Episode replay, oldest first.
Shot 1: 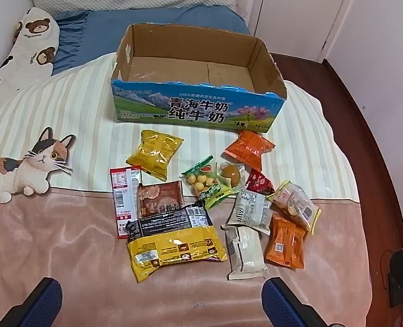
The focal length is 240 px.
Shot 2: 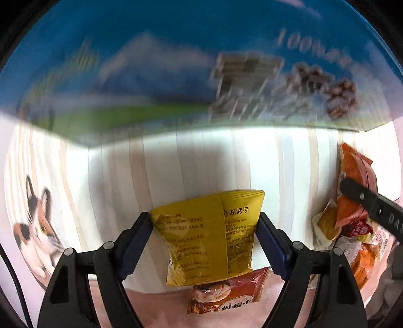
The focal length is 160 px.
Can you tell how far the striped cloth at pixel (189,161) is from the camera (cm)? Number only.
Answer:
10.2
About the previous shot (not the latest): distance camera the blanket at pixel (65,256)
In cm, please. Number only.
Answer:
31.1
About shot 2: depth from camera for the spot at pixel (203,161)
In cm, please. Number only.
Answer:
10.2
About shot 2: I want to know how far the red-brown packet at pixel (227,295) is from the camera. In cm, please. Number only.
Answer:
10.0
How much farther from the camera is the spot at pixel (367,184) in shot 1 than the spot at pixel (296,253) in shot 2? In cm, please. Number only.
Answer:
151.2
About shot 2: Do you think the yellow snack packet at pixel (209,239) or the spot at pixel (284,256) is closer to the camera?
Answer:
spot at pixel (284,256)
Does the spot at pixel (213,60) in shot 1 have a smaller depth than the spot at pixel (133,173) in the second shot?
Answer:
No
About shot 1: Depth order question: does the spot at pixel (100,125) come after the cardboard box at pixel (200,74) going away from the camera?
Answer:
No
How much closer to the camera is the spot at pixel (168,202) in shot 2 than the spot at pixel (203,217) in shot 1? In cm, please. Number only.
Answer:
26.9
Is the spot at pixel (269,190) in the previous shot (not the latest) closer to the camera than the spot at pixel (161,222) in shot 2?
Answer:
No
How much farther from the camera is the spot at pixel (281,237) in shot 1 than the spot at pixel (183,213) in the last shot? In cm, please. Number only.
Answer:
27.8
